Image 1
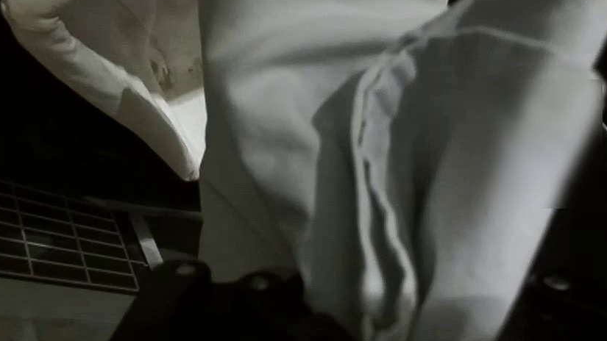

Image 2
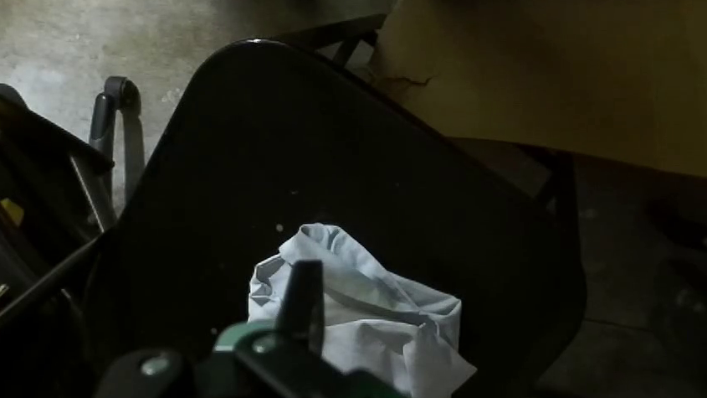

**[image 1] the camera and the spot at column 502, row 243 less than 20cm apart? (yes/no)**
Yes

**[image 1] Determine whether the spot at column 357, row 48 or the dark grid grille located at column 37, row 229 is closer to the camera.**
spot at column 357, row 48

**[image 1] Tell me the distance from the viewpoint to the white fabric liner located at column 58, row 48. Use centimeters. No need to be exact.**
29

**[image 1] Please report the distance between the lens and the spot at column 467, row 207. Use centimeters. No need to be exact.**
11

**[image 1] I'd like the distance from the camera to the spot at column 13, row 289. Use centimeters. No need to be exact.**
58

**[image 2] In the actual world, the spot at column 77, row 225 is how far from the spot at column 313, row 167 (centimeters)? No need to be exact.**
57

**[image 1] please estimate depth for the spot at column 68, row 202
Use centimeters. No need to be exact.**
76

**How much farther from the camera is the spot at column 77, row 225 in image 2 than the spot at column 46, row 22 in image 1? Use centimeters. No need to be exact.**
67

